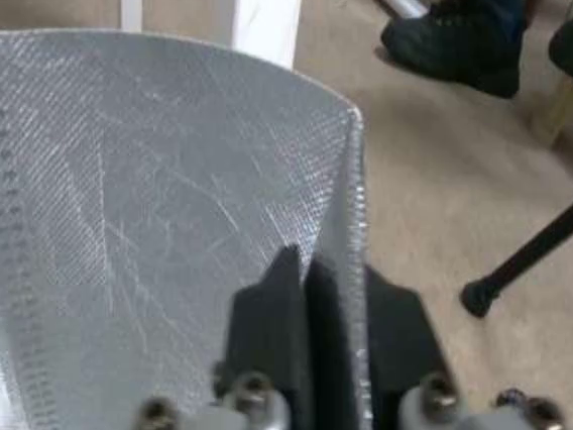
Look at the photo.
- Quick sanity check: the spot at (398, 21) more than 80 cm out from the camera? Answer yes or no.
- Yes
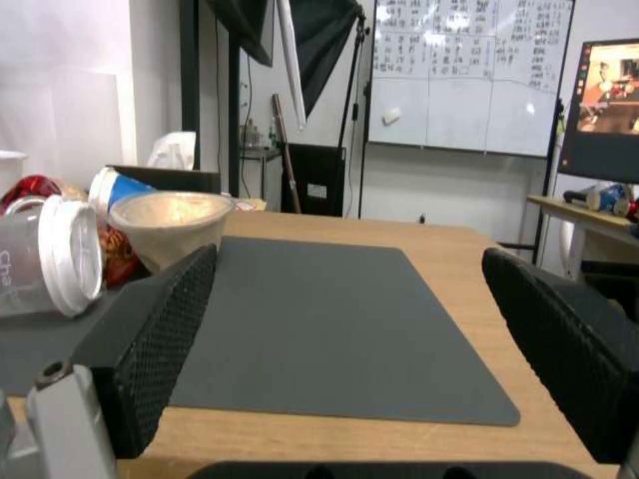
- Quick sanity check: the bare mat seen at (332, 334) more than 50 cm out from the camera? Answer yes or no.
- No
